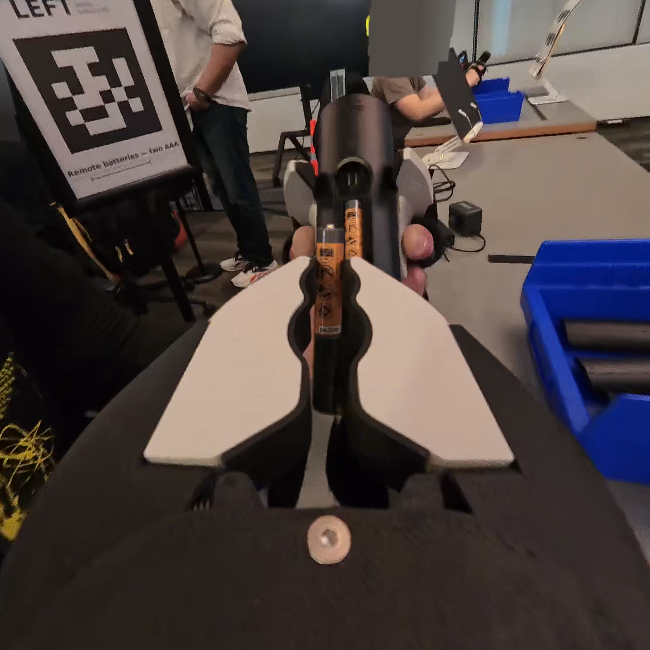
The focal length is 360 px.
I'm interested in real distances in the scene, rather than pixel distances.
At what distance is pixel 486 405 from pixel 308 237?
16.0cm

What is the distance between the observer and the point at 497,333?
0.42 m

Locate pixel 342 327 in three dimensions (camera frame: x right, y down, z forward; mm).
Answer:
(7, 0, 148)

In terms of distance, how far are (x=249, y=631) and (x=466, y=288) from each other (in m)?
0.51

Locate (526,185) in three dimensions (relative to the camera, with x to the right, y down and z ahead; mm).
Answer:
(588, -414, 1005)

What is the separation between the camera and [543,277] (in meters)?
0.39

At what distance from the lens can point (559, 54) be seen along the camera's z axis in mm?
3630

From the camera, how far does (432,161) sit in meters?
1.31

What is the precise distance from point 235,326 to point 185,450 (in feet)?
0.11

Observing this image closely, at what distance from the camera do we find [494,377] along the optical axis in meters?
0.08

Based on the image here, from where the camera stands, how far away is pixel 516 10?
3.51 m

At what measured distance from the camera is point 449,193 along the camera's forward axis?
104.7 centimetres

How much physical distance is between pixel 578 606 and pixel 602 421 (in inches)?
9.45

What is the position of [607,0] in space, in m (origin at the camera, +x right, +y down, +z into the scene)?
(2.871, -3.298, 3.273)

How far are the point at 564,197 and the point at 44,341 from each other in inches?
43.22

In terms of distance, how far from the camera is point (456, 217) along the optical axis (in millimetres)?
812

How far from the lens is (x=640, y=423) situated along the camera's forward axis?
0.23 meters

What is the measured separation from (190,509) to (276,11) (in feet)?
13.45
